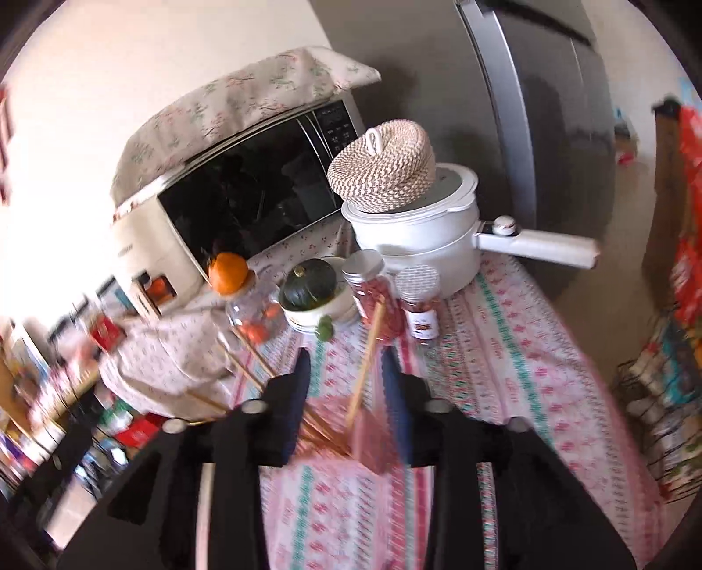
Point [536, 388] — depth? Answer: Estimated at 274 millimetres.
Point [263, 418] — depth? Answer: Estimated at 77 millimetres.
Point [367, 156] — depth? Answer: Estimated at 381 millimetres.
